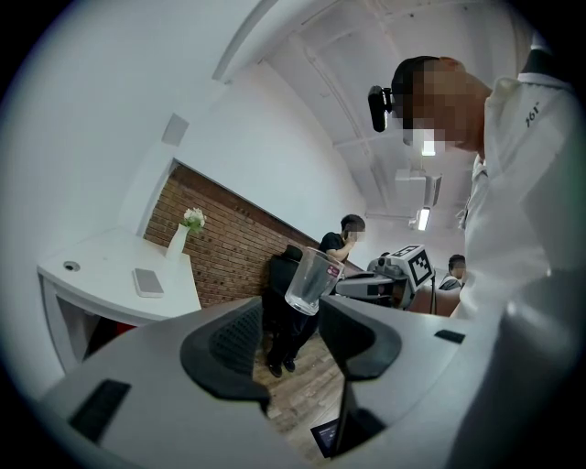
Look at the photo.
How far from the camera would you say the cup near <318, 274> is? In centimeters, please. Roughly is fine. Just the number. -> 20
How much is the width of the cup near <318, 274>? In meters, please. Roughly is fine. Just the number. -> 0.06
